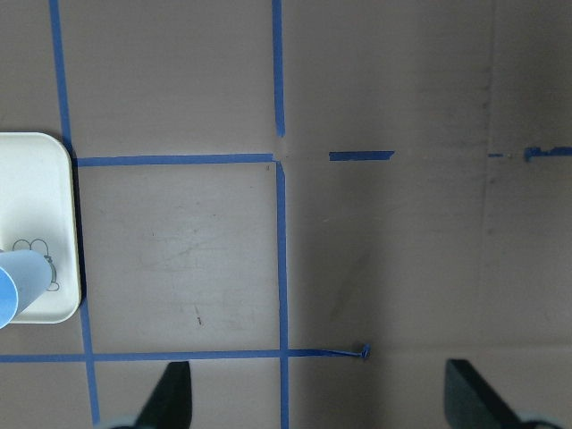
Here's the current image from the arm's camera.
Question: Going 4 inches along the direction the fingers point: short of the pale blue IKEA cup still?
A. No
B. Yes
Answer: B

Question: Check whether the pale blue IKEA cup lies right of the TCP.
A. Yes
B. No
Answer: B

